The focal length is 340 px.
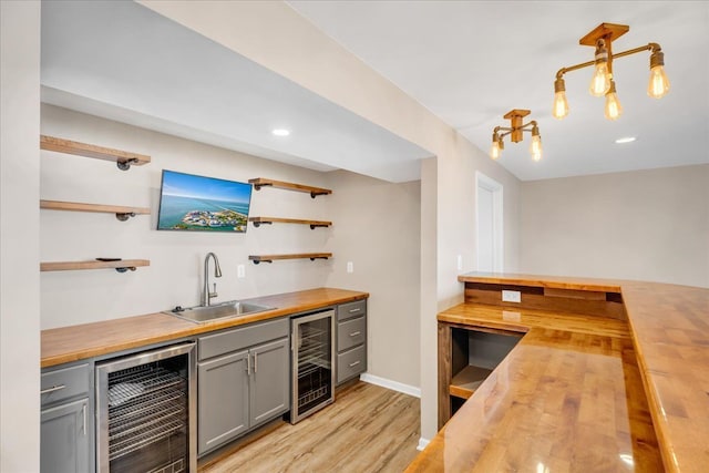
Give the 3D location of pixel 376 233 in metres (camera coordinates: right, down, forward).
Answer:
(0.24, -0.04, 3.78)

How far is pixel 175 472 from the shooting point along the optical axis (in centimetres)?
215

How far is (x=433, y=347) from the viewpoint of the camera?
249 centimetres

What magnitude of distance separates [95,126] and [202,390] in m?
1.89

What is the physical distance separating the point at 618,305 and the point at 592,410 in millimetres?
1553

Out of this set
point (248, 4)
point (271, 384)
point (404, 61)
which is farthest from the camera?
point (271, 384)

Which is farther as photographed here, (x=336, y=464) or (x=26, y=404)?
(x=336, y=464)

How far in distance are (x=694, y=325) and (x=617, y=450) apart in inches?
29.7

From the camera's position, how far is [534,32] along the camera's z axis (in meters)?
1.46

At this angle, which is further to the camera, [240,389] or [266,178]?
[266,178]

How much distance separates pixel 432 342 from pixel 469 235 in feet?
3.47

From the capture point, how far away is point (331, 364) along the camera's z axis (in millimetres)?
3314

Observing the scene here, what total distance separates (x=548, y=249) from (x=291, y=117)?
13.8 feet

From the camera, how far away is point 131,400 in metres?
2.02

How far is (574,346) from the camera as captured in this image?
1.70m

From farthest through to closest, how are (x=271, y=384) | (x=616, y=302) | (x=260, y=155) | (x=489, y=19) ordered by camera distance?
(x=260, y=155) → (x=271, y=384) → (x=616, y=302) → (x=489, y=19)

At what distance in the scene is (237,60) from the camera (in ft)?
3.92

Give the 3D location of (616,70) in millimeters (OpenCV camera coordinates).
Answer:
(1368, -868, 1798)

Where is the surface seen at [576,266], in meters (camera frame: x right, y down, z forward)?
(2.89, 0.39, 4.48)

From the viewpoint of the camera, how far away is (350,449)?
2.55 meters

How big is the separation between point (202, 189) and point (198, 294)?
858 mm

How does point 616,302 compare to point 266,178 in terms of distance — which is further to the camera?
point 266,178

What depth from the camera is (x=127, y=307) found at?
241 cm
